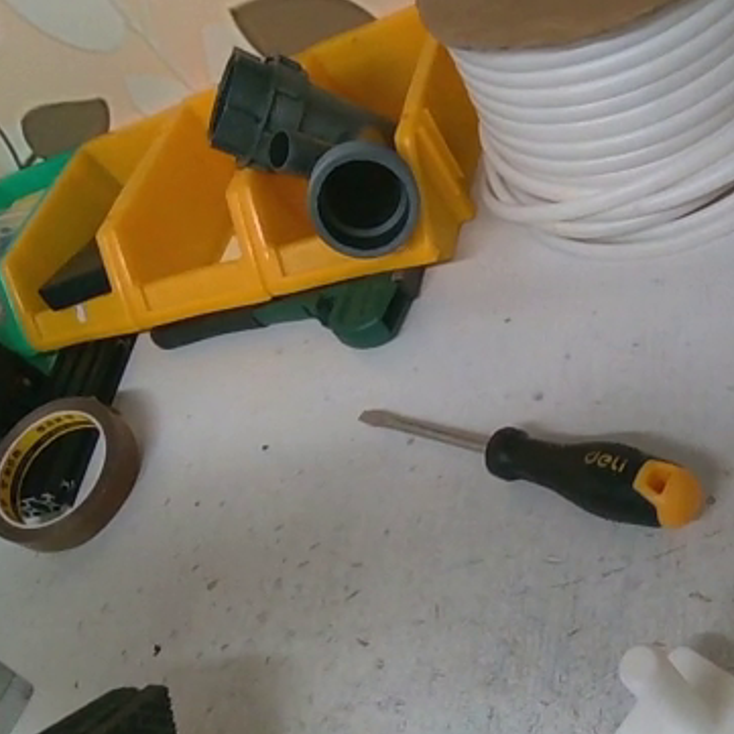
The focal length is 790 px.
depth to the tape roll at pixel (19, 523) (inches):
19.2
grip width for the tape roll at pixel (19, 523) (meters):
0.099
